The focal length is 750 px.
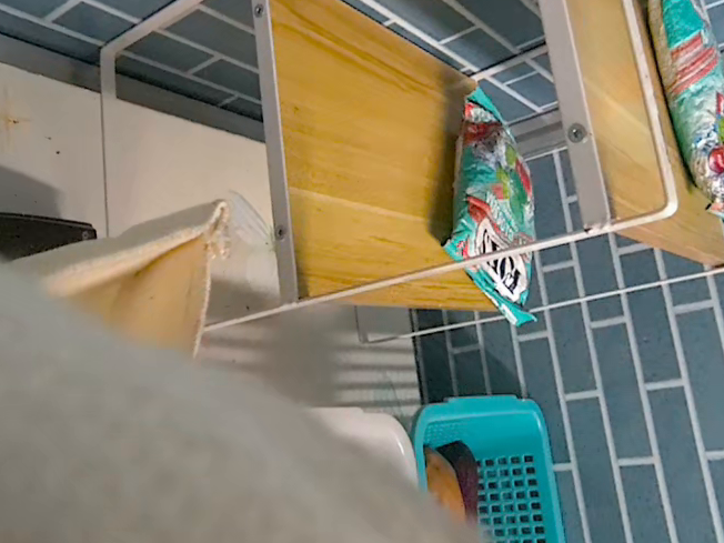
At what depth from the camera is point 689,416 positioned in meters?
0.74

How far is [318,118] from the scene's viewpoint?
1.518ft

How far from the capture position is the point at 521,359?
0.83 meters

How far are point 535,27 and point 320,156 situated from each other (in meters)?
0.26

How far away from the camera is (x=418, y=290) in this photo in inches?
20.67

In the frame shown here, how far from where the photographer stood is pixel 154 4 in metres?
0.49

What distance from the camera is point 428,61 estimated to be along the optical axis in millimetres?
612

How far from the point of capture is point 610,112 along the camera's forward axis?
1.159 feet

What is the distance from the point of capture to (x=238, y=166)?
2.127 ft

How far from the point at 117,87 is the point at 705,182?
422 millimetres

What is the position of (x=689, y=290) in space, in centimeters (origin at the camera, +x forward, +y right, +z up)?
(74.2, 32.2, -1.6)

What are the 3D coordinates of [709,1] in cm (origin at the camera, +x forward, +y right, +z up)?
(61.0, 29.3, 21.3)

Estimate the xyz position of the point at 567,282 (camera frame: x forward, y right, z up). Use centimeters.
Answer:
(80.8, 22.1, -1.0)

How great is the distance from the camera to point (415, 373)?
0.84m
